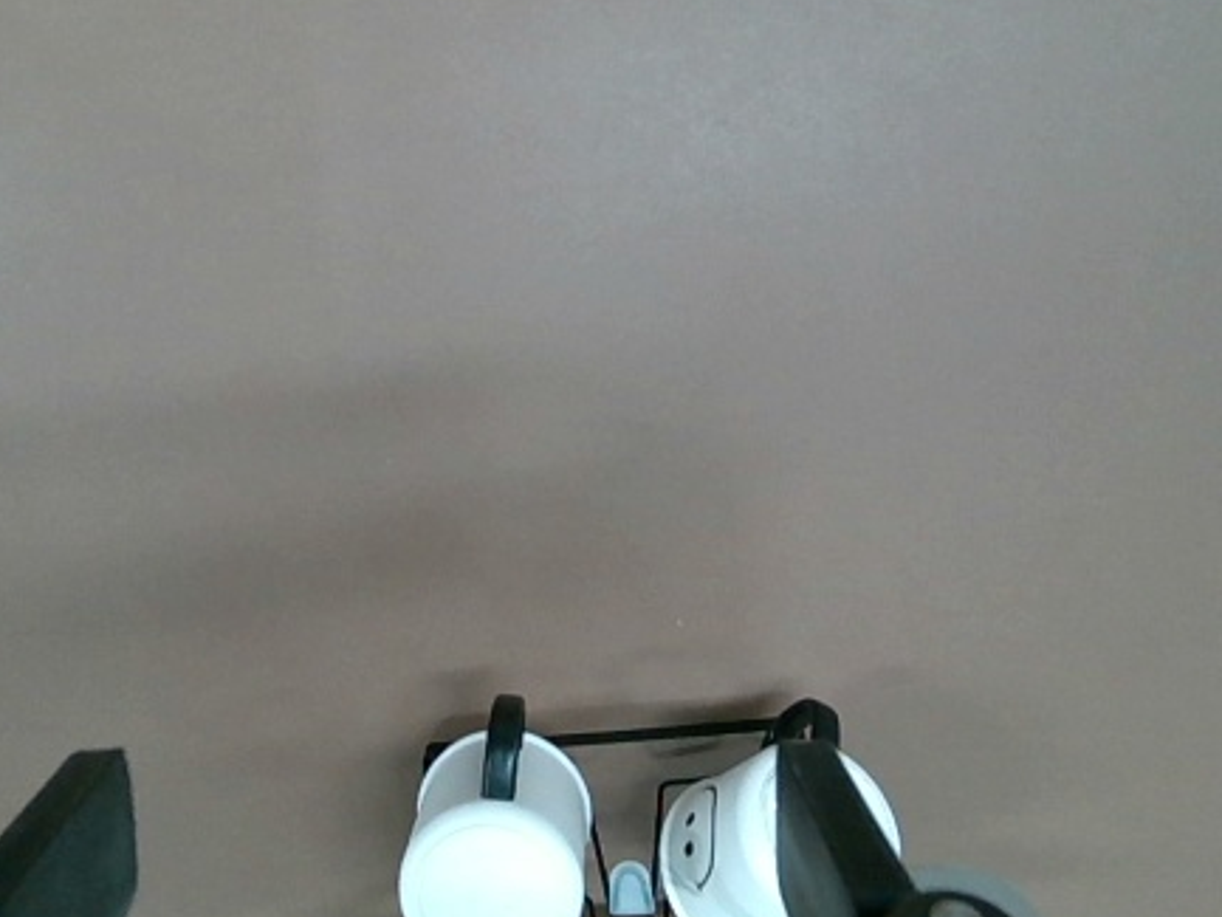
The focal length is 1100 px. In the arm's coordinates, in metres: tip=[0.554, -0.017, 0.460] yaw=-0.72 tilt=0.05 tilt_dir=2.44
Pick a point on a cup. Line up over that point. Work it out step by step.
Cup: at (495, 861)
Going straight down, the gripper lands at: (546, 375)
Gap right in the picture ~ -0.022 m
Gap up in the picture ~ -0.210 m
Picture right, in the arm's axes = (cos(yaw), sin(yaw)) = (cos(-0.72), sin(-0.72)) = (0.752, -0.659)
Picture up, in the arm's axes = (-sin(yaw), cos(yaw)) = (0.659, 0.752)
Move = gap right * picture right + gap up * picture up = -0.022 * (0.752, -0.659) + (-0.210) * (0.659, 0.752) = (-0.155, -0.143) m
Goal = tip + move = (0.554, -0.017) + (-0.155, -0.143) = (0.399, -0.160) m
Length of the move = sqrt((-0.155)**2 + (-0.143)**2) = 0.211 m
Lined up already (within 0.02 m)? 0.211 >= 0.02, so no
